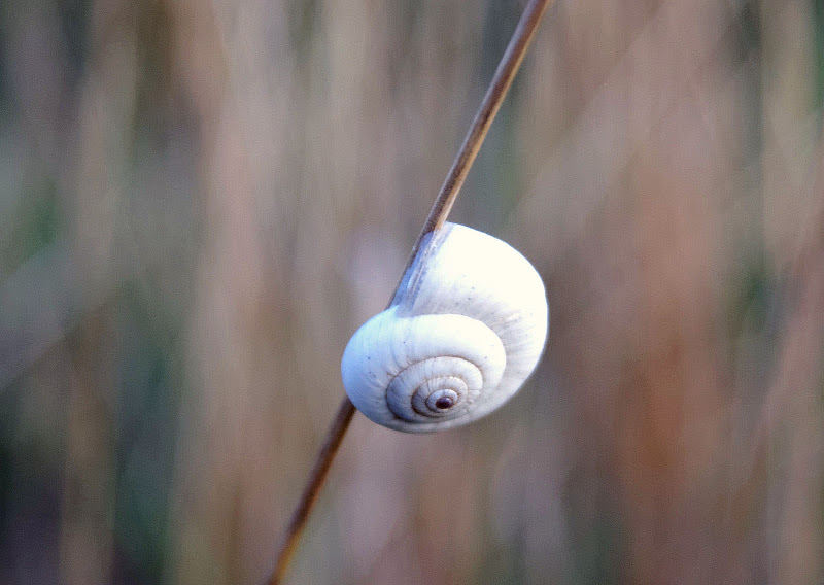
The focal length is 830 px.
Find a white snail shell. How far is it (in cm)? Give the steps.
Position in the image: (450, 335)
Edge pixels: (372, 419), (522, 256)
Apparent size = sqrt((522 - 372)**2 + (419 - 256)**2) = 222 px
True size ~ 1.5 cm
Distance = focal length * true size / apparent size = 830 * 1.5 / 222 = 5.6 cm
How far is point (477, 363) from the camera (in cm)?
5.7
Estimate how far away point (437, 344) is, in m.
0.06
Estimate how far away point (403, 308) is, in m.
0.06
